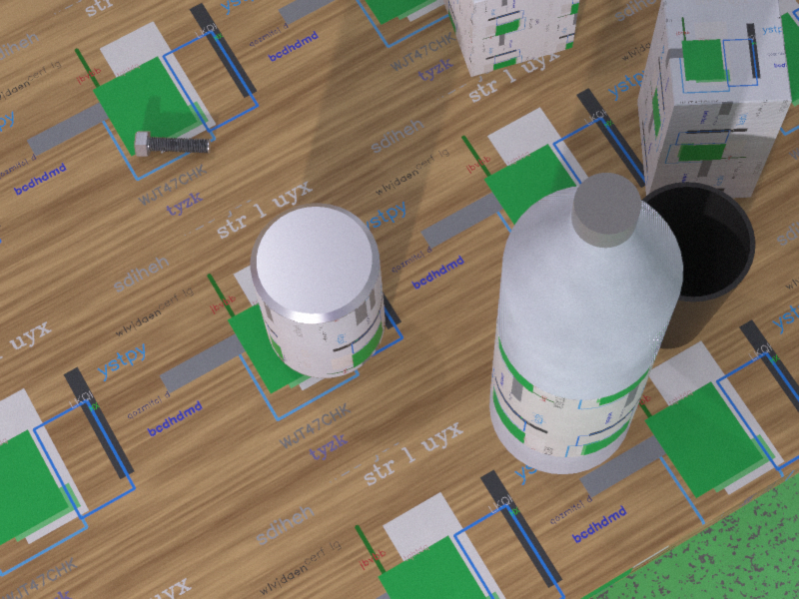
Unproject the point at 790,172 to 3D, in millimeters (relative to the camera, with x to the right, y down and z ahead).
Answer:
(253, -82, 1097)

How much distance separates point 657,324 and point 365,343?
0.832 feet

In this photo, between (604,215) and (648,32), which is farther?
(648,32)

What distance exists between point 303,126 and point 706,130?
0.272m

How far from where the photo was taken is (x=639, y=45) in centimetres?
113.1

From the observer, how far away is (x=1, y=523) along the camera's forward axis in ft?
3.372

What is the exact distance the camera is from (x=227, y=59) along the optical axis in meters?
1.134

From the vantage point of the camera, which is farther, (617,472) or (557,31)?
(557,31)

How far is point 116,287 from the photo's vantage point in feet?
3.542

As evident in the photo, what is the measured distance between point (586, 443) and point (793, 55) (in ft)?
1.081

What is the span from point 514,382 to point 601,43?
0.317 m

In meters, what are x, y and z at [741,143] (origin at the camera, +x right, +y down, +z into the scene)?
(0.204, -0.093, 1.014)

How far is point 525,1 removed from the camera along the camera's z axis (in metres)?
1.053

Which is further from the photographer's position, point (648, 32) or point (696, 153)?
point (648, 32)

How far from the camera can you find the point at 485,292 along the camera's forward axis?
3.519 ft

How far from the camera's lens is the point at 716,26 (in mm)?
980

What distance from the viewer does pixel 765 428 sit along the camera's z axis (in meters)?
1.038
